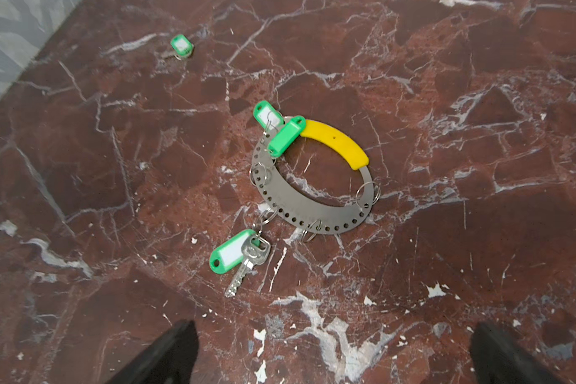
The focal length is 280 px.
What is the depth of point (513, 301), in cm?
19.2
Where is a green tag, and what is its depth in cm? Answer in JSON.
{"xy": [180, 44], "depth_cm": 39.8}
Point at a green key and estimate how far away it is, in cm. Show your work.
Pixel: (291, 131)
Opposite edges: (270, 153), (304, 117)
Apparent size = √((304 − 270)² + (153 − 117)²) = 50 px
Real size ≈ 4.8 cm
Depth = focal length × real size ÷ apparent size = 280 × 4.8 ÷ 50 = 26.9 cm
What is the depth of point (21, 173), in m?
0.374
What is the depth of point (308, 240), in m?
0.244
